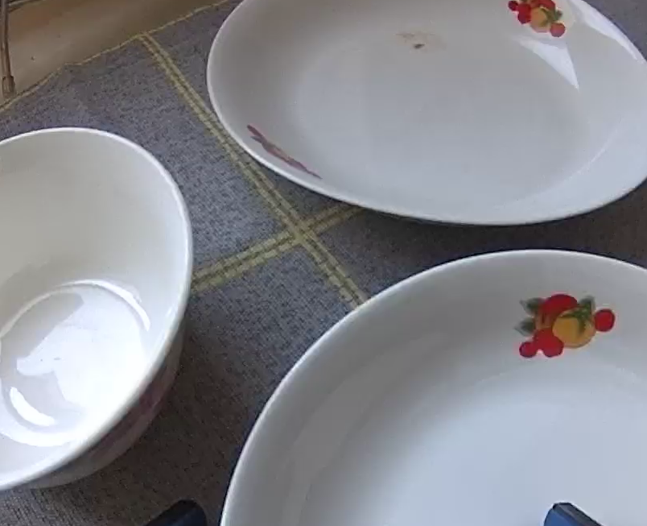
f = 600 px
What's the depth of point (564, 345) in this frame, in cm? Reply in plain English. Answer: The distance between the lens and point (564, 345) is 17.3 centimeters.
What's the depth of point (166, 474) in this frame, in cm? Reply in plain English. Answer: The distance between the lens and point (166, 474) is 16.7 centimeters.
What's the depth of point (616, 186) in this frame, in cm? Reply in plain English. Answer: The distance between the lens and point (616, 186) is 18.9 centimeters.
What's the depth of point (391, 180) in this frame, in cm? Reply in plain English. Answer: The distance between the lens and point (391, 180) is 22.4 centimeters.
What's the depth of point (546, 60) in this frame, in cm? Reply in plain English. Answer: The distance between the lens and point (546, 60) is 26.2 centimeters.
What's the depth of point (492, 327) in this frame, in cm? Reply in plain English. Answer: The distance between the lens and point (492, 327) is 17.1 centimeters.
